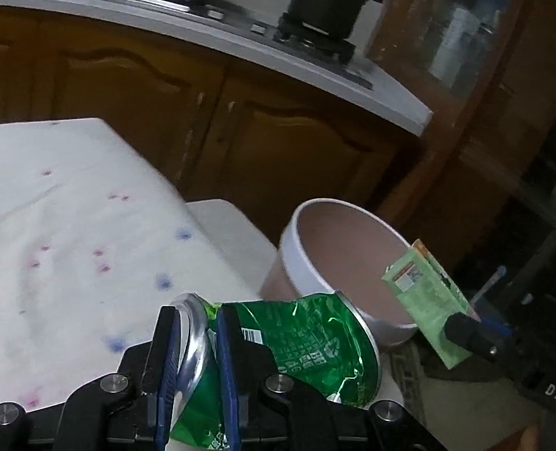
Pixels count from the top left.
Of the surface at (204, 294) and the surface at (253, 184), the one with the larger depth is the surface at (253, 184).
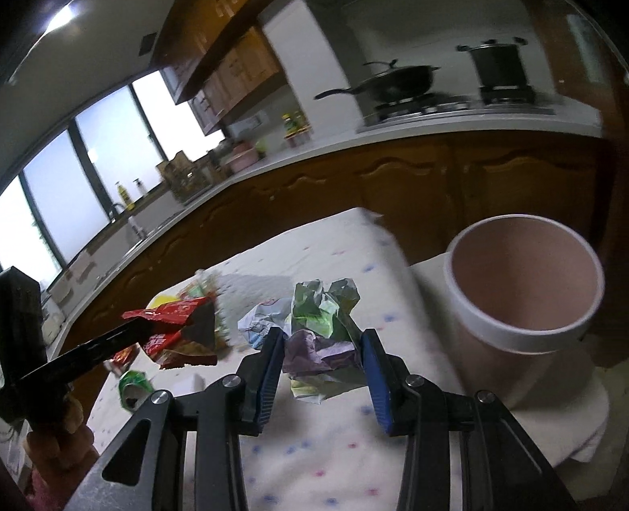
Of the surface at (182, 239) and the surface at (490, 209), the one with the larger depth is the surface at (182, 239).
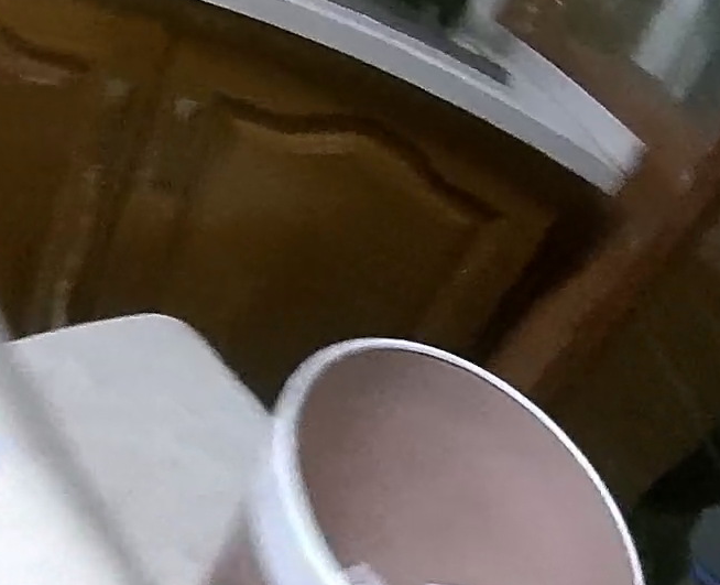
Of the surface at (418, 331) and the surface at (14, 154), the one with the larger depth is the surface at (418, 331).
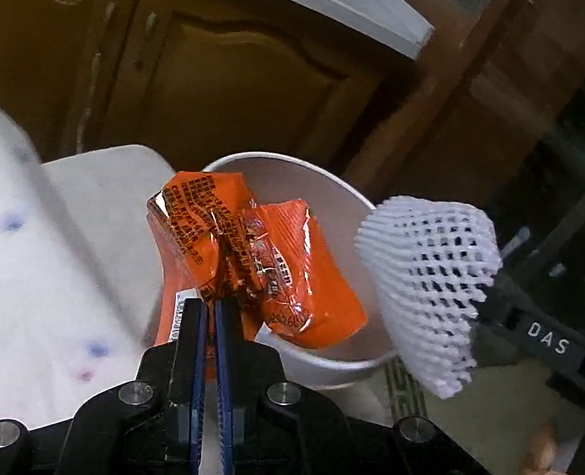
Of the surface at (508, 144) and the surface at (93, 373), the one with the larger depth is the surface at (508, 144).
